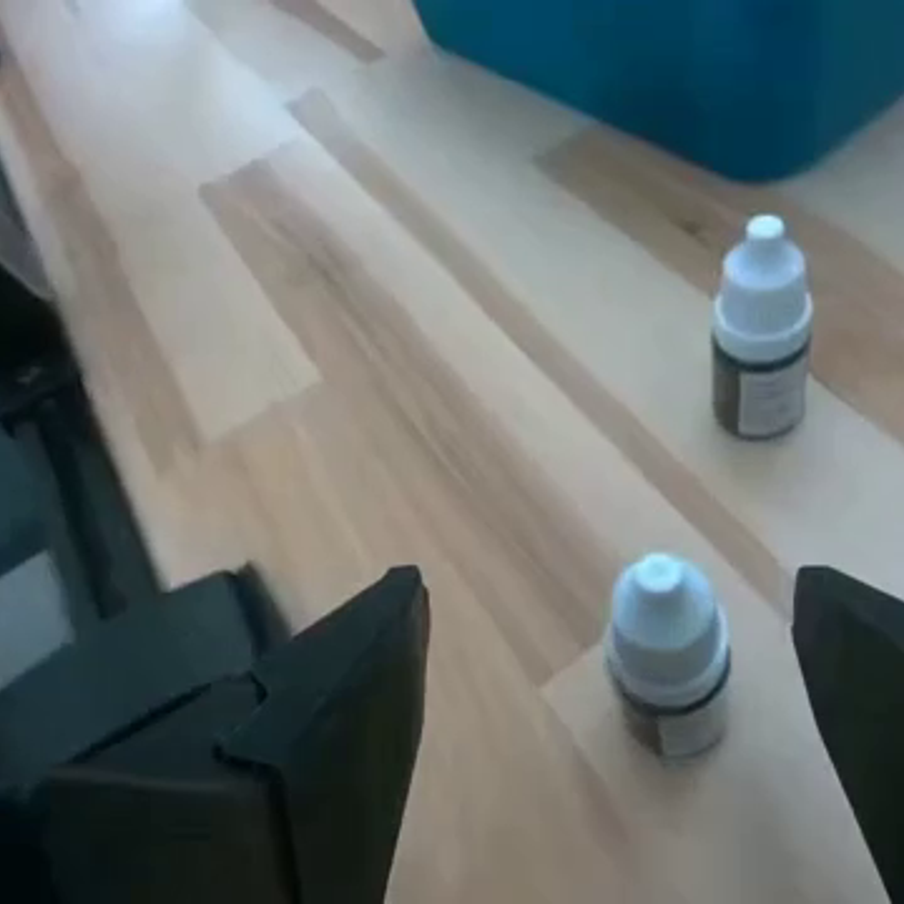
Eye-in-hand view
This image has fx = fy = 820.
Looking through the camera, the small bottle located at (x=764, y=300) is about six inches away.
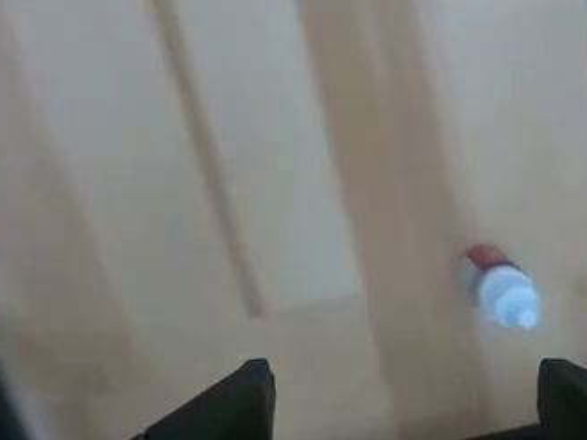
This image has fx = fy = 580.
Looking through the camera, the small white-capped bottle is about seven inches away.
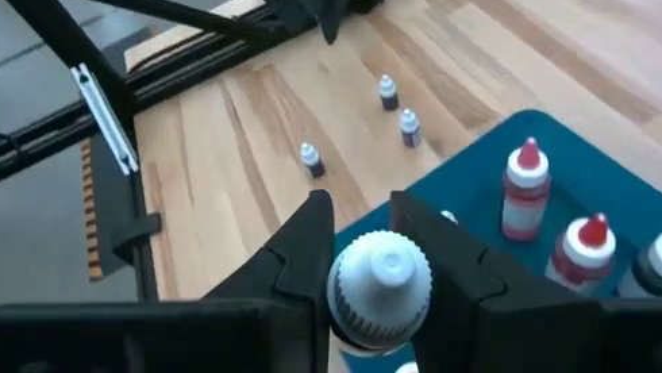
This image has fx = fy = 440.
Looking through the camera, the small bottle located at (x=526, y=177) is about twelve inches away.
